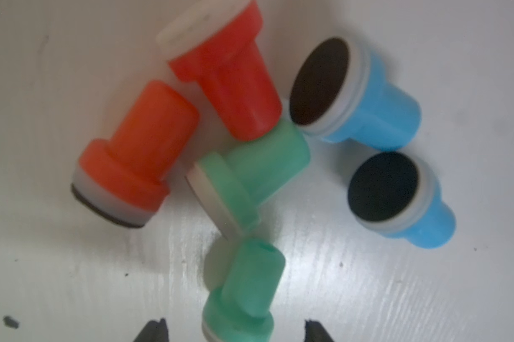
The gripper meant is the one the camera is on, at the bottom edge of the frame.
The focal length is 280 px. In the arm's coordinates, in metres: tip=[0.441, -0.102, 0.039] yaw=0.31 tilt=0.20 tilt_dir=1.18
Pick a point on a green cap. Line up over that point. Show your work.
Green cap: pixel (237, 318)
Spot straight below the gripper: (234, 333)
Gap right in the image ≈ 0.001 m
Gap up in the image ≈ 0.004 m
Image right, in the arm's axes = (cos(yaw), sin(yaw)) = (cos(0.31), sin(0.31)) = (0.952, 0.305)
Image up, in the arm's axes = (-sin(yaw), cos(yaw)) = (-0.305, 0.952)
Move = gap right × image right + gap up × image up = 0.001 × (0.952, 0.305) + 0.004 × (-0.305, 0.952) = (0.000, 0.004) m
Goal = tip + move = (0.441, -0.102) + (0.000, 0.004) = (0.441, -0.098) m
Length of the move = √(0.000² + 0.004²) = 0.004 m
Lined up before the move (within 0.02 m)? 0.004 < 0.02, so yes
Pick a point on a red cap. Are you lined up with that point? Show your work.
Red cap: pixel (123, 165)
Spot straight below the gripper: (234, 333)
Gap right in the image ≈ -0.030 m
Gap up in the image ≈ 0.057 m
Image right, in the arm's axes = (cos(yaw), sin(yaw)) = (cos(0.31), sin(0.31)) = (0.952, 0.305)
Image up, in the arm's axes = (-sin(yaw), cos(yaw)) = (-0.305, 0.952)
Move = gap right × image right + gap up × image up = -0.030 × (0.952, 0.305) + 0.057 × (-0.305, 0.952) = (-0.046, 0.045) m
Goal = tip + move = (0.441, -0.102) + (-0.046, 0.045) = (0.395, -0.057) m
Length of the move = √((-0.046)² + 0.045²) = 0.064 m
Lined up (within 0.02 m)? 0.064 ≥ 0.02, so no
